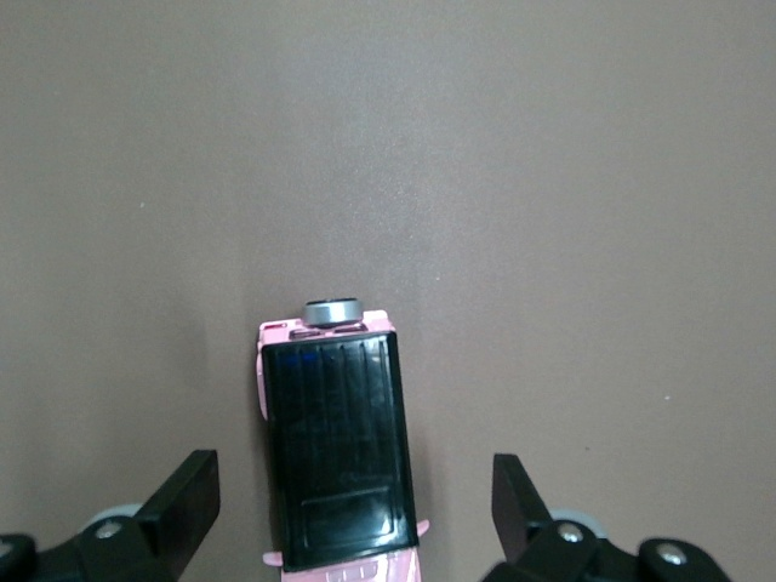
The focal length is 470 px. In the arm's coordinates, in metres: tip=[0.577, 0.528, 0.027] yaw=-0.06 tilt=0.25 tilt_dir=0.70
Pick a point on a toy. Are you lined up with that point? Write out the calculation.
Toy: pixel (337, 450)
Where the gripper would land: (360, 463)
Gap right in the image ≈ -0.008 m
Gap up in the image ≈ 0.007 m
Image right, in the arm's axes = (cos(yaw), sin(yaw)) = (cos(-0.06), sin(-0.06)) = (0.998, -0.060)
Image up, in the arm's axes = (-sin(yaw), cos(yaw)) = (0.060, 0.998)
Move = gap right × image right + gap up × image up = -0.008 × (0.998, -0.060) + 0.007 × (0.060, 0.998) = (-0.008, 0.007) m
New position = tip + move = (0.577, 0.528) + (-0.008, 0.007) = (0.569, 0.535) m
Length of the move = √((-0.008)² + 0.007²) = 0.011 m
Lined up (within 0.02 m)? 0.011 < 0.02, so yes
